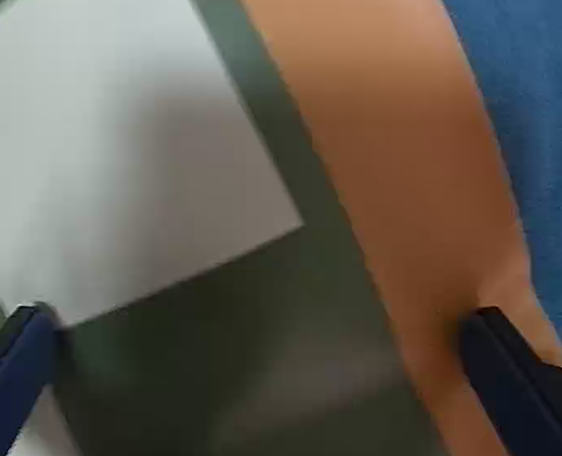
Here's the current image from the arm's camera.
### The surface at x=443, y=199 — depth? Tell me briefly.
About 4.1 inches from the camera.

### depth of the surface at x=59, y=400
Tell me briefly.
About 4.6 inches from the camera.

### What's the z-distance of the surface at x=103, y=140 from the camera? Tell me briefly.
About 4.3 inches from the camera.

